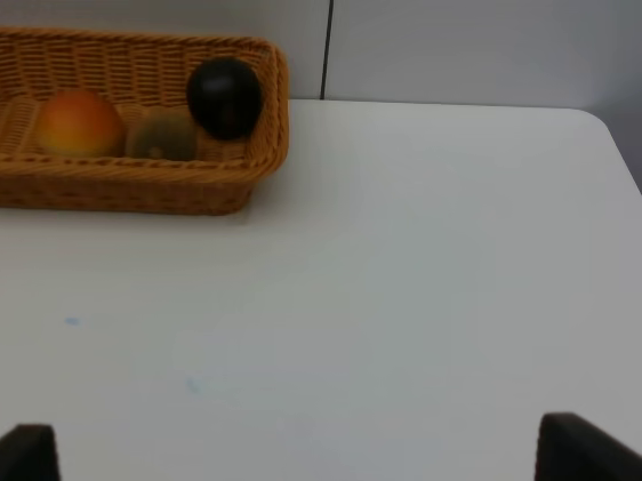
- the brown kiwi left or right of hand: left
- the brown kiwi forward separation from fingertips along the gripper's axis: 38.5 cm
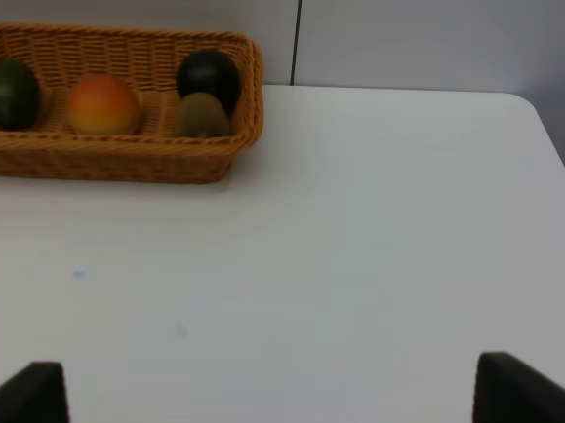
- the brown kiwi left or right of hand: left
- the brown kiwi forward separation from fingertips along the gripper's axis: 38.1 cm
